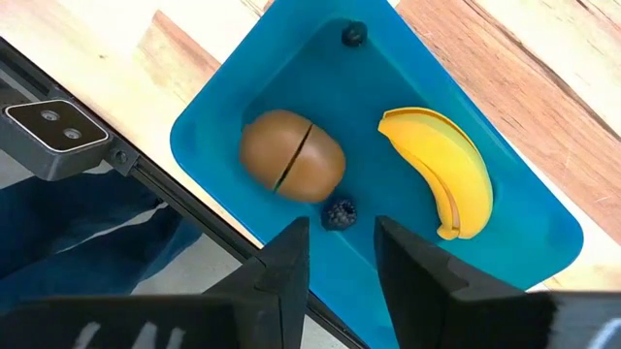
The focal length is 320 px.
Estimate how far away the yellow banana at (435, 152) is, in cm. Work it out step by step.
True span ≈ 8.6 cm
Edge pixels: (409, 107), (480, 230)
Apparent span = sqrt((480 - 409)^2 + (230 - 107)^2) = 142 px
Distance from the camera = focal length * true span / apparent span = 320 * 8.6 / 142 = 19.4 cm
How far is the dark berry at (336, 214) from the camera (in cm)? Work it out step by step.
True span ≈ 2.4 cm
Edge pixels: (321, 214), (356, 214)
Apparent span = 356 - 321 = 35 px
Distance from the camera = focal length * true span / apparent span = 320 * 2.4 / 35 = 21.9 cm
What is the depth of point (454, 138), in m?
0.176
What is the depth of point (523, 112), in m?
0.196
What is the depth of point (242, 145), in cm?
18.4
